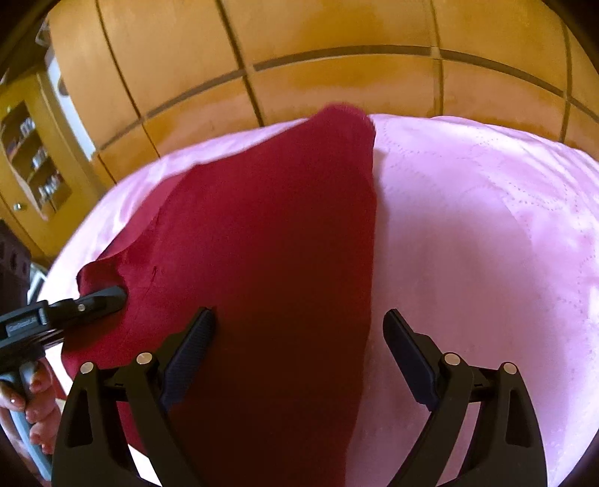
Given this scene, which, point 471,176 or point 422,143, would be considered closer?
point 471,176

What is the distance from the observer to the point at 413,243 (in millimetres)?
163

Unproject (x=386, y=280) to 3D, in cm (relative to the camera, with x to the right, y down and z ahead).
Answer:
(6.0, 2.1, 15.0)

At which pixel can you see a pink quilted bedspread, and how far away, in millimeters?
[486,232], 149 millimeters

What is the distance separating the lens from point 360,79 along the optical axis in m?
0.363

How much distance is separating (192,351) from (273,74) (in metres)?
0.524

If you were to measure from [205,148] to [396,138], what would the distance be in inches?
15.27

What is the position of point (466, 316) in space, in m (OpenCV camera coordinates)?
(0.108, 0.043, 0.117)

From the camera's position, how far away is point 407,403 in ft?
0.317

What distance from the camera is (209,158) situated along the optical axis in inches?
15.52

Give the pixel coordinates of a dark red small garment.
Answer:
(269, 232)

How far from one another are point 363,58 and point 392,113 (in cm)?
13.5

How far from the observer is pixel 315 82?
1.293 feet

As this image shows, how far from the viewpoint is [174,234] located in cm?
17.8

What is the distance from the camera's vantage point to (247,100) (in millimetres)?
457

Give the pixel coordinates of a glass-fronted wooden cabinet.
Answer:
(33, 157)

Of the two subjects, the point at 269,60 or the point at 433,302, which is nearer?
the point at 433,302

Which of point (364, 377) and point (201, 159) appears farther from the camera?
point (201, 159)

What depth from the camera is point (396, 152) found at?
0.831 feet

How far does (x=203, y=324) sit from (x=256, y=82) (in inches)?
20.42
